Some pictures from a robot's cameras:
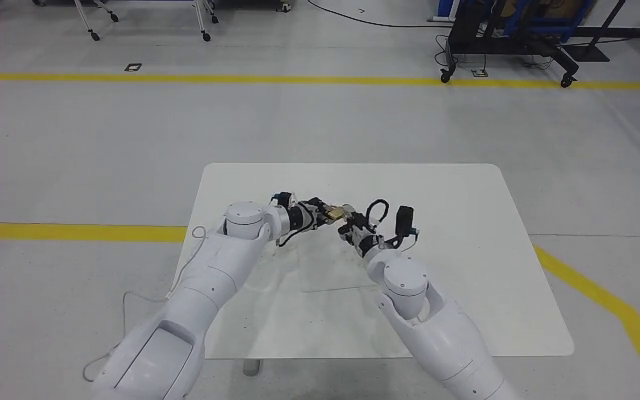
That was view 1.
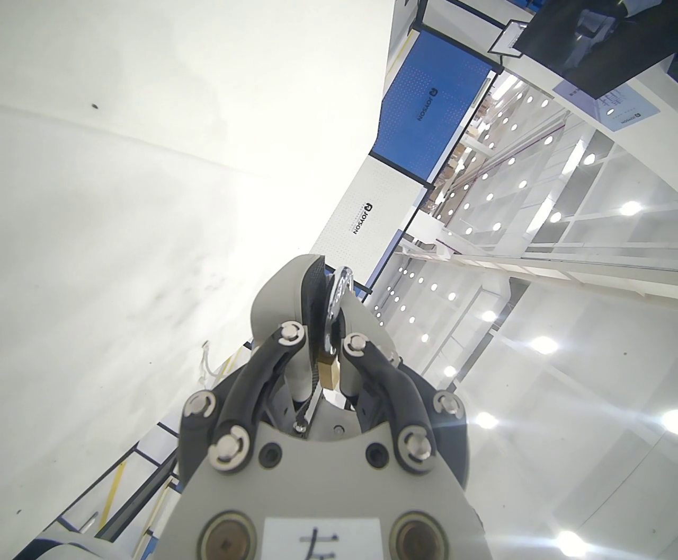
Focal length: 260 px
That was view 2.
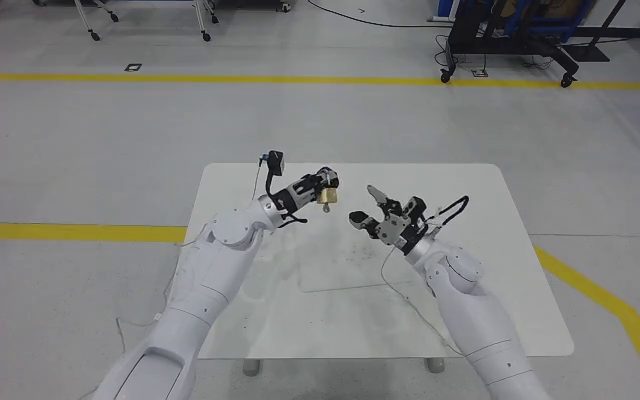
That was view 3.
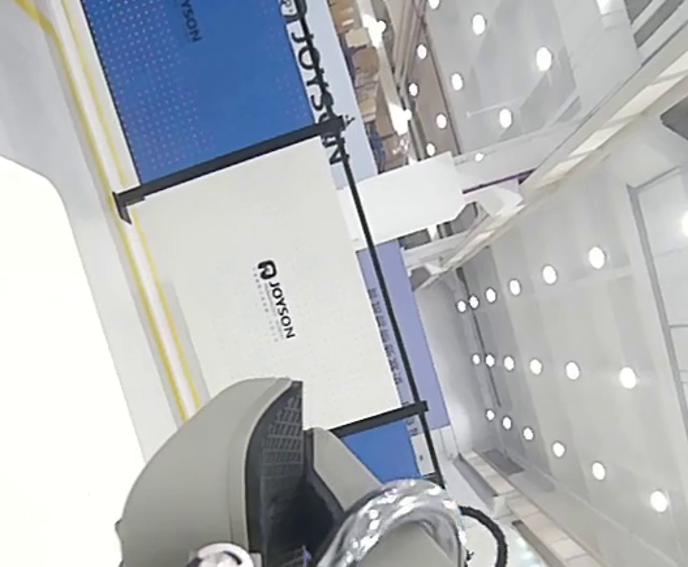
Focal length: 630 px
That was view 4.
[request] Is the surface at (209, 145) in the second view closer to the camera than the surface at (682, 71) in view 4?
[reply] Yep
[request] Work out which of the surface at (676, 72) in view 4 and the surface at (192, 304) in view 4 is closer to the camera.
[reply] surface at (192, 304) in view 4
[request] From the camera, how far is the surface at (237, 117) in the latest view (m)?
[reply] 3.49
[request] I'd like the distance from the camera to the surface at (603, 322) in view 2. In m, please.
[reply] 5.25
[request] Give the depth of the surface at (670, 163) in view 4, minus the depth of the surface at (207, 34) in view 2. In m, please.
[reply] 7.63
